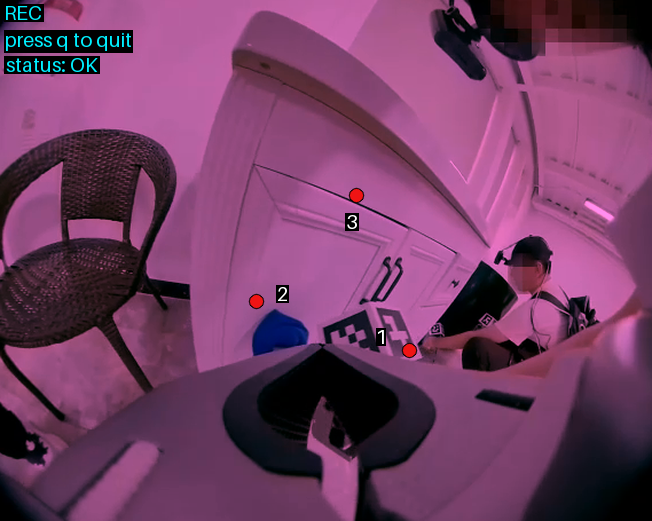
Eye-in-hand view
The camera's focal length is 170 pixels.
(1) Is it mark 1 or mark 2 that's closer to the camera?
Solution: mark 1
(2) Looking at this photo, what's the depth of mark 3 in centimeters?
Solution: approx. 23.2 centimeters
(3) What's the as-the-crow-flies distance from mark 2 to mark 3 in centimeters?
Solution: approx. 21.9 centimeters
